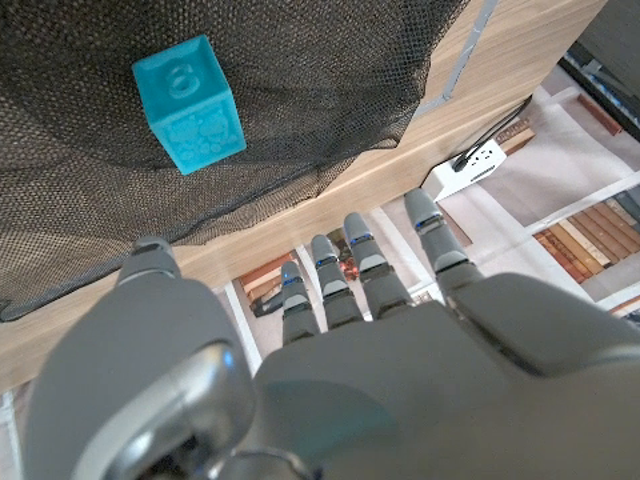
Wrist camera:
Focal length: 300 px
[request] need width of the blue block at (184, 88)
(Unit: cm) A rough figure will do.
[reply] 6 cm
